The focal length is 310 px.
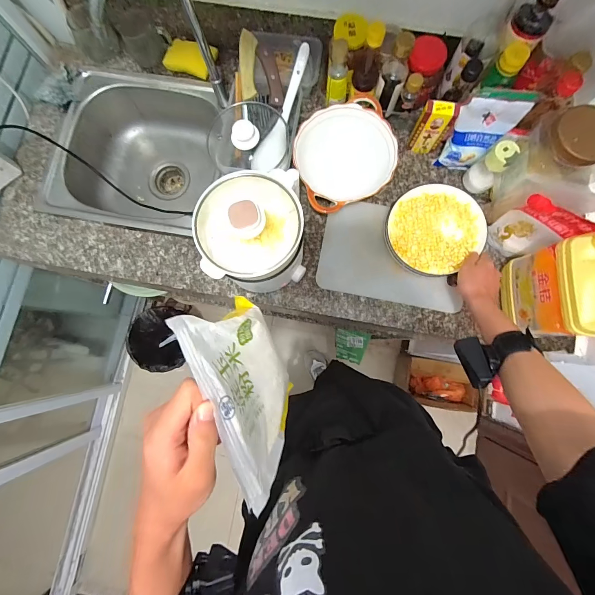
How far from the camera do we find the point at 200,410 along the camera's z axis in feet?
0.73

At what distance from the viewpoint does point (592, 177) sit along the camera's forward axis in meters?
0.53

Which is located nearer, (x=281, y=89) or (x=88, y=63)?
(x=281, y=89)

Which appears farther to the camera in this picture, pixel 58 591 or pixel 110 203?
pixel 58 591

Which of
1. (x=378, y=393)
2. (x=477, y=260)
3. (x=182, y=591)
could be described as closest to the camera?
(x=182, y=591)

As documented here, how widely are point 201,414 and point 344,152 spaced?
1.905 ft

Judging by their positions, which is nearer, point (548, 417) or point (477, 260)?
point (548, 417)

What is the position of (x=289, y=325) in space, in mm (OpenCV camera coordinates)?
(-36, 132, 1451)

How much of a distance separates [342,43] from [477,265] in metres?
0.46

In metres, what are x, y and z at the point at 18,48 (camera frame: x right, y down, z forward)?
(-0.626, -0.558, 0.688)

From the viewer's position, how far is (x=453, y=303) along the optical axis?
619mm

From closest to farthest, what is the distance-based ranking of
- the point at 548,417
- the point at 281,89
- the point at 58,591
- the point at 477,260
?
the point at 548,417, the point at 477,260, the point at 281,89, the point at 58,591

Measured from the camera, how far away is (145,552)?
24.6 centimetres

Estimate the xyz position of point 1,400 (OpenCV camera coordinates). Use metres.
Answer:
(-1.207, 0.419, 1.249)

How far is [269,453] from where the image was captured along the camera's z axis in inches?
11.27

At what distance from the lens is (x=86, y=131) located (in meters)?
0.74

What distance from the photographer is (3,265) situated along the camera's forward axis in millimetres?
744

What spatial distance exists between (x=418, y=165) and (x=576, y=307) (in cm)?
39.9

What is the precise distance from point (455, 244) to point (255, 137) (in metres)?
0.44

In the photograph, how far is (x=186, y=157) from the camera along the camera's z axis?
81.3cm

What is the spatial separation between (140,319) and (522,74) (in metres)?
1.30

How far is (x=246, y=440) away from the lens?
0.823 feet

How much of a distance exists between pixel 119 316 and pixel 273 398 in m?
1.21
